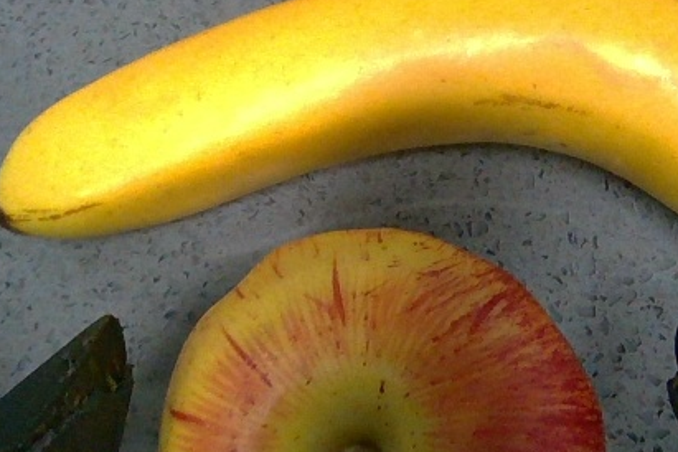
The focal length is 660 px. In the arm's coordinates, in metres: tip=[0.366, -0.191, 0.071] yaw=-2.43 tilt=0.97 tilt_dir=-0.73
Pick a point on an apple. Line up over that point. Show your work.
Apple: pixel (383, 414)
Where the gripper would land: (385, 323)
Offset right in the picture ~ 0.000 m
Offset up in the picture ~ -0.014 m
Picture right, in the arm's axes = (cos(yaw), sin(yaw)) = (cos(-2.43), sin(-2.43)) = (-0.757, -0.653)
Picture up, in the arm's axes = (-sin(yaw), cos(yaw)) = (0.653, -0.757)
Move = offset right * picture right + offset up * picture up = 0.000 * (-0.757, -0.653) + (-0.014) * (0.653, -0.757) = (-0.009, 0.011) m
New position = tip + move = (0.366, -0.191) + (-0.009, 0.011) = (0.357, -0.180) m
Length of the move = sqrt((-0.009)**2 + 0.011**2) = 0.014 m
Lined up before the move (within 0.02 m)? 0.014 < 0.02, so yes
